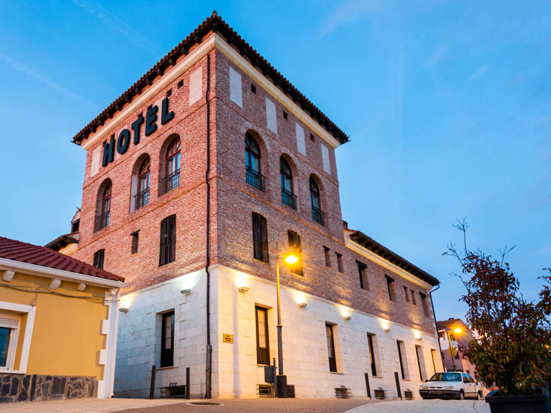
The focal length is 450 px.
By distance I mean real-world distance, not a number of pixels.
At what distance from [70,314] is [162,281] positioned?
499 centimetres

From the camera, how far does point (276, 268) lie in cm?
1748

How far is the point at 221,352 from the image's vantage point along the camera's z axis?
14.1 meters

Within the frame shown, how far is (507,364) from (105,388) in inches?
407

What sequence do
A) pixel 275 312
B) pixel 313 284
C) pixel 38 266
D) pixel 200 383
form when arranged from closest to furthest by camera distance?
pixel 38 266
pixel 200 383
pixel 275 312
pixel 313 284

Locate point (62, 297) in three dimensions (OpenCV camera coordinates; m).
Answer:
(-5.86, 2.49, 12.23)

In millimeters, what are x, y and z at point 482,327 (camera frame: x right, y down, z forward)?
(3600, 2103, 7746)

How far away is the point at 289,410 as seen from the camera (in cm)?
1024

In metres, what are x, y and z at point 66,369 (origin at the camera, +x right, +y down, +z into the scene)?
(-5.55, 4.33, 11.83)

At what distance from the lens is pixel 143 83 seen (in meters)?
21.9

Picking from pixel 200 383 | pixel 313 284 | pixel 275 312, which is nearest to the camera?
pixel 200 383

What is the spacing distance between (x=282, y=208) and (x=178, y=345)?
7.49 meters

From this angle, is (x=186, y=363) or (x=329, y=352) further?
(x=329, y=352)

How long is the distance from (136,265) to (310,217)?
846 cm

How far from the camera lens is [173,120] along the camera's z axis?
19891 mm

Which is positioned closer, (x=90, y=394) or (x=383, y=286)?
(x=90, y=394)

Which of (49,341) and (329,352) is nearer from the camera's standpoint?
(49,341)

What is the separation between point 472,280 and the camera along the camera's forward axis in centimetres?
802

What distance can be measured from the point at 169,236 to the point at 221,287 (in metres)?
4.18

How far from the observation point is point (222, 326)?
571 inches

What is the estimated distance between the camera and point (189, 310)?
51.1 feet

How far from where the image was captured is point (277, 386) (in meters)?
14.0

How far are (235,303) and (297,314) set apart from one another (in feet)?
12.6
